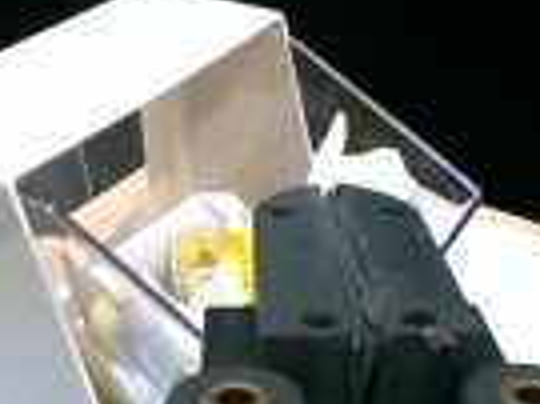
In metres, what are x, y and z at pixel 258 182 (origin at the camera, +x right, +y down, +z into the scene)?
(-0.005, -0.008, 0.347)

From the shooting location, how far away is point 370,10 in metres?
1.10

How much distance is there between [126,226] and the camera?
1.035 feet

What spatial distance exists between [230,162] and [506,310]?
0.939 feet

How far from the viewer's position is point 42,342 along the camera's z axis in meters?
0.26

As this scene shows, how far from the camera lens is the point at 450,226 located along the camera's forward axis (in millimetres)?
299

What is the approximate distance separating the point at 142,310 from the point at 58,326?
0.02 m

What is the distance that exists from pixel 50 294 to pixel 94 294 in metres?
0.02

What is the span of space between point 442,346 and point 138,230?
0.802ft

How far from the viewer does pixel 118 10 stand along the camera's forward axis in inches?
12.74

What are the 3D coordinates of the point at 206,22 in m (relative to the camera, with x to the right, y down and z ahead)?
(-0.023, -0.065, 0.313)

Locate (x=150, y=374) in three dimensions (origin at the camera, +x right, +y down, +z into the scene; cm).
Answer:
(-3.7, 5.2, 26.4)

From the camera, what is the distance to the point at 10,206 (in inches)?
9.08

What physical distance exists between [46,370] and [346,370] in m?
0.20

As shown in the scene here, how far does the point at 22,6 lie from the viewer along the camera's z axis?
1523 mm

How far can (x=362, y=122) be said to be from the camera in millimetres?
318

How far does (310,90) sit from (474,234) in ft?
1.10

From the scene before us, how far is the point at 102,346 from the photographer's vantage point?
0.872 feet
